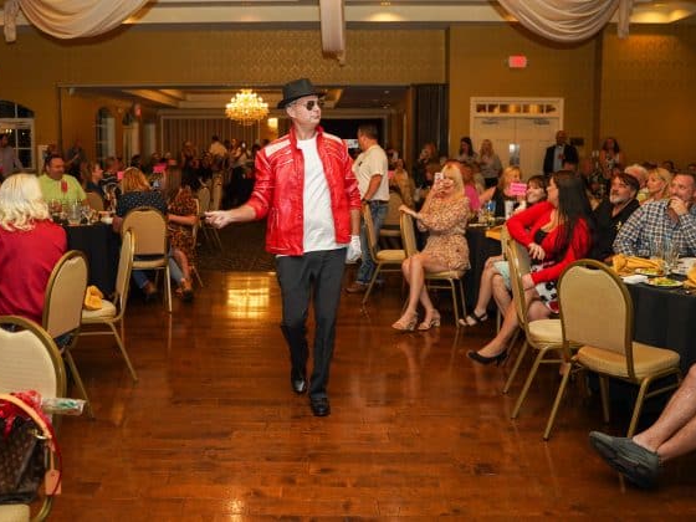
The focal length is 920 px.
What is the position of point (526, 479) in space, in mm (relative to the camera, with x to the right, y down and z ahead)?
(737, 901, 3812)

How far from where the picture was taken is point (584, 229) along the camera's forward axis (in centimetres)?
511

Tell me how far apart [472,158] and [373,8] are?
109 inches

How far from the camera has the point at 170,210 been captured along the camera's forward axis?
8.40 meters

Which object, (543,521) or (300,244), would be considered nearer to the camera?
(543,521)

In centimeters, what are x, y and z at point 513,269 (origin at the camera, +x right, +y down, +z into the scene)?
(84, 4, 466)

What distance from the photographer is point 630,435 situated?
12.9 ft

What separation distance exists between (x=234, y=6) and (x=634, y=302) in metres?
10.7

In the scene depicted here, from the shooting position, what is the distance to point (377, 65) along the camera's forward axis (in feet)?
50.6

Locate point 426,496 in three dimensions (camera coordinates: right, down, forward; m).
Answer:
(0.31, 0.92, 3.61)

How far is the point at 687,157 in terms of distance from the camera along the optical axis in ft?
49.4

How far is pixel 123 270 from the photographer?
5.11 metres

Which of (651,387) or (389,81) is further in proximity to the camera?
(389,81)

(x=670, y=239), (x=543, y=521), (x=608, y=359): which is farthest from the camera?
(x=670, y=239)

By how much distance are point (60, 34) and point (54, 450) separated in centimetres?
772

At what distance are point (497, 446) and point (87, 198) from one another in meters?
7.10

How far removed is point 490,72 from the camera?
48.8ft

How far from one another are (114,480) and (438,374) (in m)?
2.34

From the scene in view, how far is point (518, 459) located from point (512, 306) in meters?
1.63

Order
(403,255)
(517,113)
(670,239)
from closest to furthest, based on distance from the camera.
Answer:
1. (670,239)
2. (403,255)
3. (517,113)

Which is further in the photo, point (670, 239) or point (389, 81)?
point (389, 81)

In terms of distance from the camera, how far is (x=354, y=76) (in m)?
15.5

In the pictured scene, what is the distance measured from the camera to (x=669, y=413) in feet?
11.9
